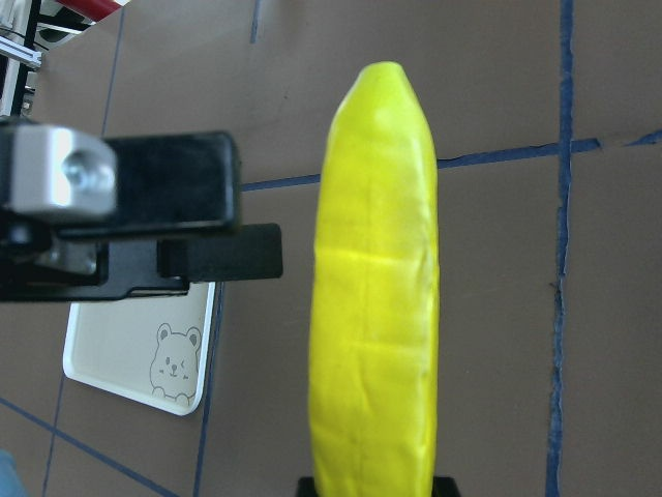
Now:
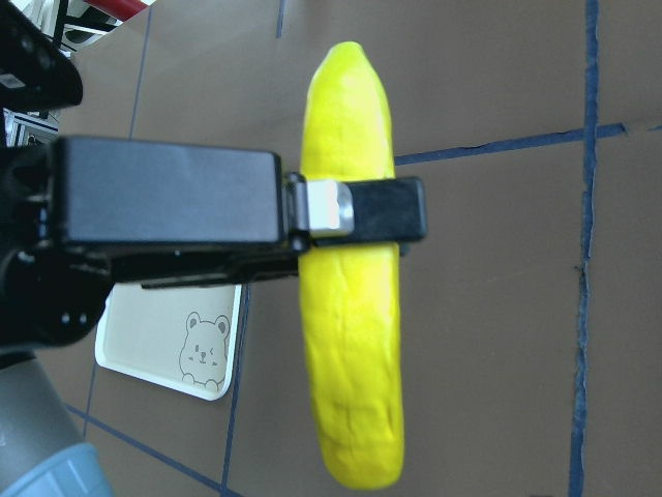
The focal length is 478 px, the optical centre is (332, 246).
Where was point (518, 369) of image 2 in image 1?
[493, 387]
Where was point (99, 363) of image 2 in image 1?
[67, 375]
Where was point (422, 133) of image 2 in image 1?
hidden
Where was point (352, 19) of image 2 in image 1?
[327, 25]
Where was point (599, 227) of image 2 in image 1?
[574, 243]
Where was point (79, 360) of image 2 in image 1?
[46, 371]
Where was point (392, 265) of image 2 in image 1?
moved
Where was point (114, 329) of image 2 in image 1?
[82, 340]
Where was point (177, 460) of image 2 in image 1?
[146, 477]
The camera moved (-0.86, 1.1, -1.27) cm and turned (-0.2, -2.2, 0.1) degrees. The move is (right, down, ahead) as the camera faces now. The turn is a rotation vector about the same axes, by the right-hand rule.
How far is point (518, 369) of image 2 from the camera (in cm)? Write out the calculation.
Same point in image 1: (493, 387)
Lens distortion: small
With the camera's turn undone = (493, 387) rotated by (0.2, 2.2, -0.1) degrees = (514, 387)
Parallax in y = 387 - 369 = 18 px
Pixels from centre = 387 - 246 = 141 px
Depth = (focal length × move down - pixels from centre × move ahead) / parallax = (478 × 1.1 - 141 × (-1.27)) / 18 = (525.8 - (-179.07)) / 18 = 704.87 / 18 = 39.2 cm
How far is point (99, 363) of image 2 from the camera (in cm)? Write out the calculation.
Same point in image 1: (67, 375)
Lens distortion: small
With the camera's turn undone = (67, 375) rotated by (0.2, 2.2, -0.1) degrees = (91, 371)
Parallax in x = 91 - 99 = -8 px, too small to triangulate
Depth by eye ≈ 84.4 cm
